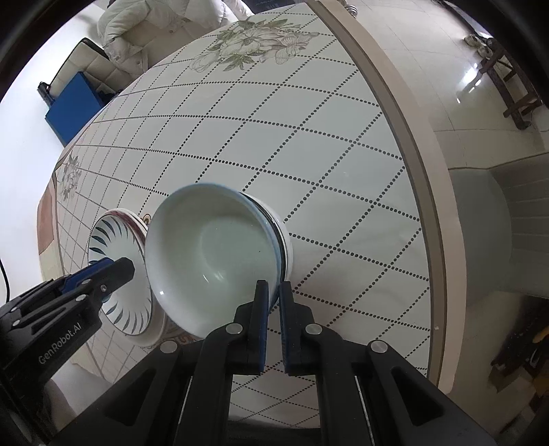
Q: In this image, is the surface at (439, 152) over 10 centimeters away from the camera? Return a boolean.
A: True
